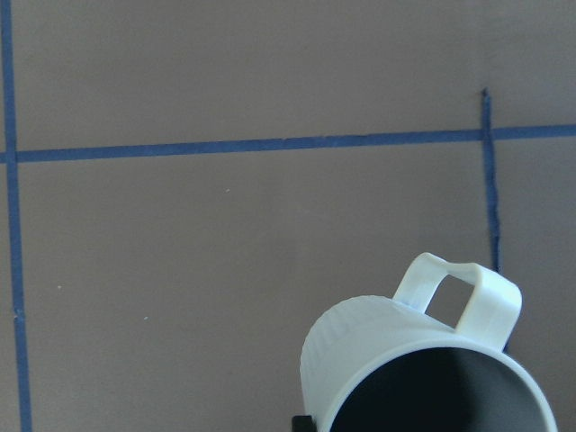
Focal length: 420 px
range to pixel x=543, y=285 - 34.0 cm
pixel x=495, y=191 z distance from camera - 34.2 cm
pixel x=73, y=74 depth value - 35.5 cm
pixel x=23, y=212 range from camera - 35.5 cm
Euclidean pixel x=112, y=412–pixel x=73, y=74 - 28.8 cm
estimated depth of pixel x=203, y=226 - 35.0 cm
